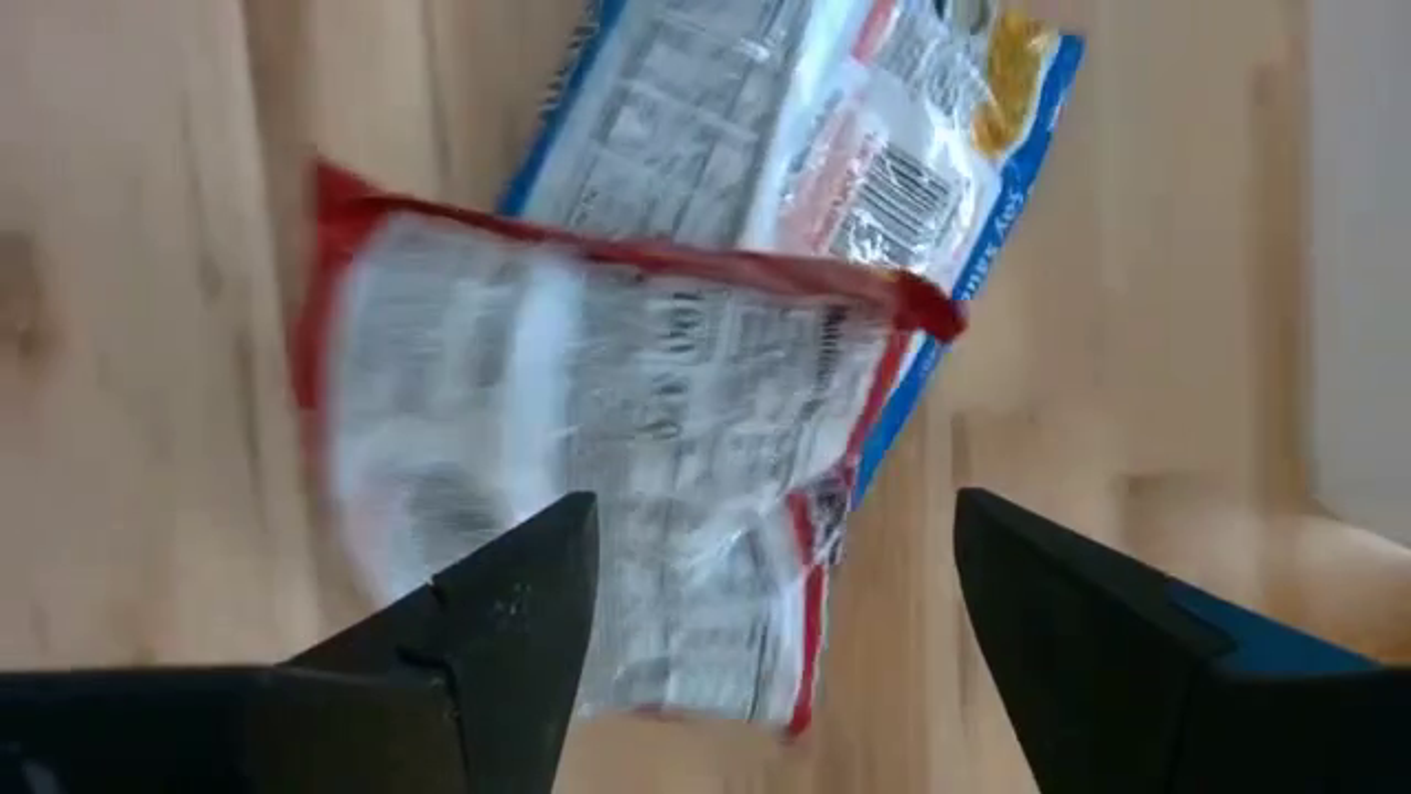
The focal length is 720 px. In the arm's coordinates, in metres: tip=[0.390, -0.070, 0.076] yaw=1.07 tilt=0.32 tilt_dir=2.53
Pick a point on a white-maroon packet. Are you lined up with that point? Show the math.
White-maroon packet: at (596, 420)
Where the gripper would land: (762, 478)
Error right in the image ≈ -0.034 m
Error up in the image ≈ 0.013 m
Image right, in the arm's axes = (cos(yaw), sin(yaw)) = (cos(1.07), sin(1.07)) = (0.480, 0.877)
Image up, in the arm's axes = (-sin(yaw), cos(yaw)) = (-0.877, 0.480)
Move = error right * image right + error up * image up = -0.034 * (0.480, 0.877) + 0.013 * (-0.877, 0.480) = (-0.028, -0.024) m
Goal = tip + move = (0.390, -0.070) + (-0.028, -0.024) = (0.362, -0.094) m
Distance to move = sqrt((-0.028)^2 + (-0.024)^2) = 0.037 m
Lined up (within 0.02 m)? 0.037 >= 0.02, so no
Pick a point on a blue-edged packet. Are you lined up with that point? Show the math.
Blue-edged packet: at (885, 133)
Where the gripper would land: (762, 478)
Error right in the image ≈ 0.029 m
Error up in the image ≈ 0.076 m
Image right, in the arm's axes = (cos(yaw), sin(yaw)) = (cos(1.07), sin(1.07)) = (0.480, 0.877)
Image up, in the arm's axes = (-sin(yaw), cos(yaw)) = (-0.877, 0.480)
Move = error right * image right + error up * image up = 0.029 * (0.480, 0.877) + 0.076 * (-0.877, 0.480) = (-0.053, 0.062) m
Goal = tip + move = (0.390, -0.070) + (-0.053, 0.062) = (0.337, -0.008) m
Distance to move = sqrt((-0.053)^2 + 0.062^2) = 0.082 m
Lined up (within 0.02 m)? 0.082 >= 0.02, so no
